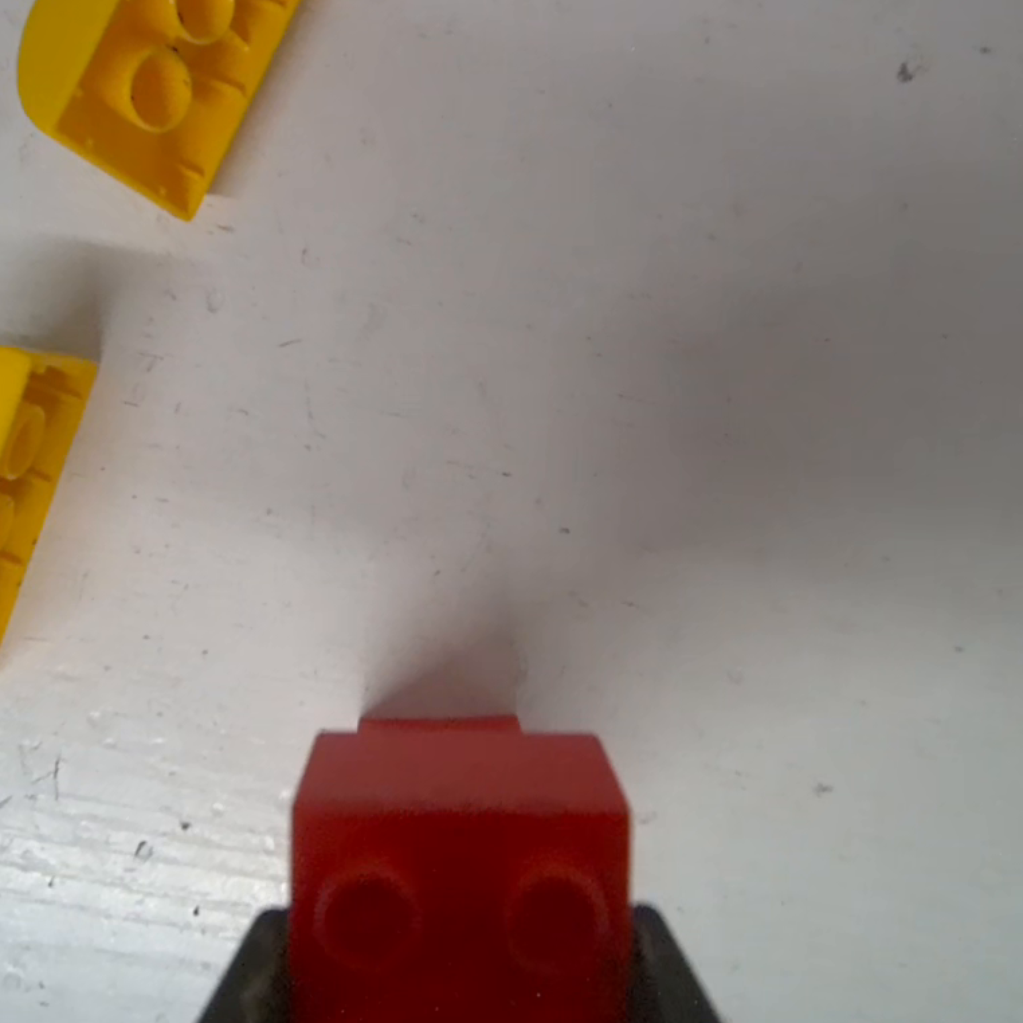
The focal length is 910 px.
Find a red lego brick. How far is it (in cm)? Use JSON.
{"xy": [459, 944], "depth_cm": 8.0}
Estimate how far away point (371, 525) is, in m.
0.180
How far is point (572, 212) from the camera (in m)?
0.180
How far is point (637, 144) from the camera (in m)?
0.180
